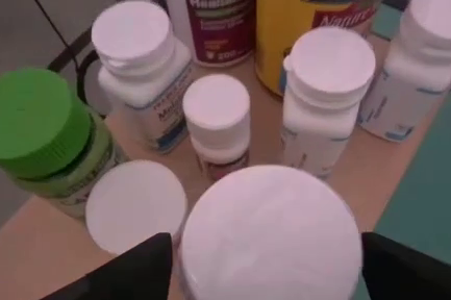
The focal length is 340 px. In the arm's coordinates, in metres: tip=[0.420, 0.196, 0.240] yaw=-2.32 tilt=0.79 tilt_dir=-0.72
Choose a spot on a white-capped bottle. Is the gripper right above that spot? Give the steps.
White-capped bottle: at (271, 255)
Spot straight below the gripper: (267, 249)
Offset right in the image ≈ 0.000 m
Offset up in the image ≈ -0.008 m
Image right, in the arm's axes = (cos(yaw), sin(yaw)) = (cos(-2.32), sin(-2.32)) = (-0.681, -0.732)
Image up, in the arm's axes = (-sin(yaw), cos(yaw)) = (0.732, -0.681)
Move = offset right × image right + offset up × image up = 0.000 × (-0.681, -0.732) + (-0.008) × (0.732, -0.681) = (-0.006, 0.005) m
New position = tip + move = (0.420, 0.196) + (-0.006, 0.005) = (0.414, 0.201) m
Length of the move = √((-0.006)² + 0.005²) = 0.008 m
Lined up (within 0.02 m)? 0.008 < 0.02, so yes
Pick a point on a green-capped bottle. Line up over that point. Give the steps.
Green-capped bottle: at (31, 119)
Spot straight below the gripper: (267, 249)
Offset right in the image ≈ -0.085 m
Offset up in the image ≈ 0.046 m
Image right, in the arm's axes = (cos(yaw), sin(yaw)) = (cos(-2.32), sin(-2.32)) = (-0.681, -0.732)
Image up, in the arm's axes = (-sin(yaw), cos(yaw)) = (0.732, -0.681)
Move = offset right × image right + offset up × image up = -0.085 × (-0.681, -0.732) + 0.046 × (0.732, -0.681) = (0.092, 0.031) m
New position = tip + move = (0.420, 0.196) + (0.092, 0.031) = (0.512, 0.227) m
Length of the move = √(0.092² + 0.031²) = 0.097 m
Lined up to begin with (within 0.02 m)? 0.097 ≥ 0.02, so no
